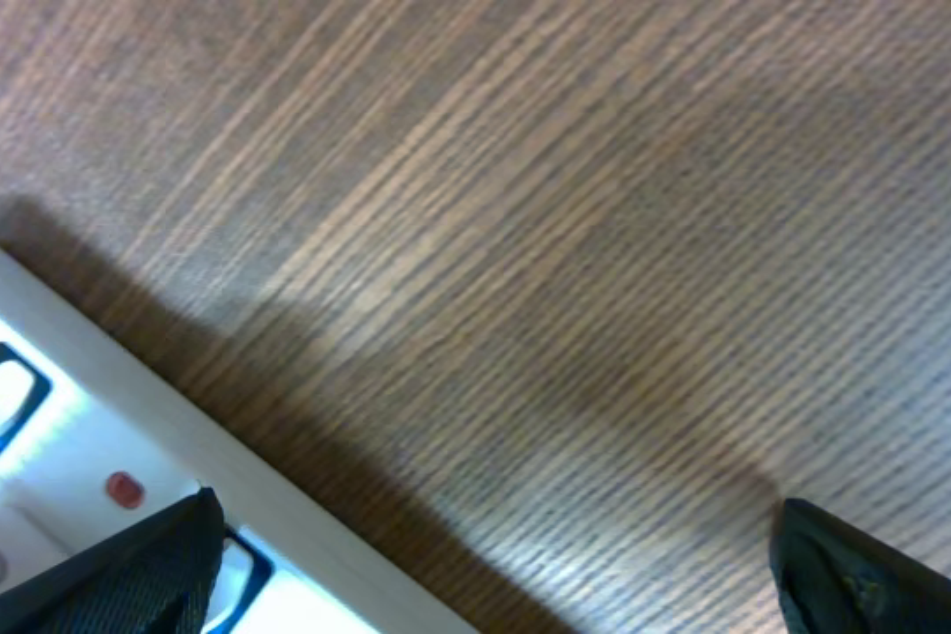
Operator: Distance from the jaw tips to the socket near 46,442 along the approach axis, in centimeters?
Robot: 1.2
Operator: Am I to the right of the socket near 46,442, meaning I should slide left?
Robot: Yes.
